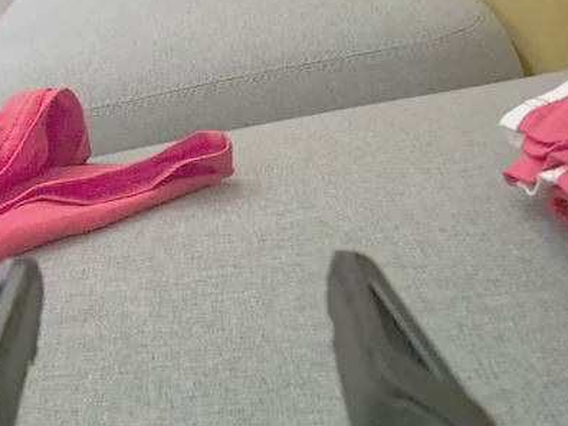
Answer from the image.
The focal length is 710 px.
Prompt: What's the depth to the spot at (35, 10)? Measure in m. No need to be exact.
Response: about 0.82m

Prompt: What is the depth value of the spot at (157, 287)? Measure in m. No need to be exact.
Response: about 0.28m

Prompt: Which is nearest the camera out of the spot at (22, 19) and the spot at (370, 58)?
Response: the spot at (370, 58)

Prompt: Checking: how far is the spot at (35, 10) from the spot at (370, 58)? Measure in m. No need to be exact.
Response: about 0.44m

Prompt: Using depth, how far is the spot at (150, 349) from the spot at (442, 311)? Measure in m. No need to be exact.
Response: about 0.10m

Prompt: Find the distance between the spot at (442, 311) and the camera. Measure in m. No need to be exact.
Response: about 0.25m

